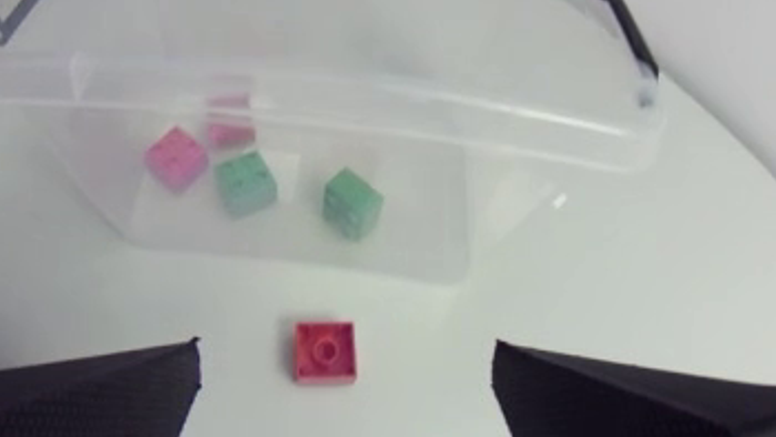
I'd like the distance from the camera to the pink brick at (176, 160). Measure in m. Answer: About 0.214 meters
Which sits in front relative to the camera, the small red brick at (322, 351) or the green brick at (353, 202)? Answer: The green brick
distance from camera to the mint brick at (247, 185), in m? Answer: About 0.228 meters
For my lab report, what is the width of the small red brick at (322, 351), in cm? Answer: About 3.4 centimeters
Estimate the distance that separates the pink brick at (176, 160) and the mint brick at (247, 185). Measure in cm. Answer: About 3.5 centimeters
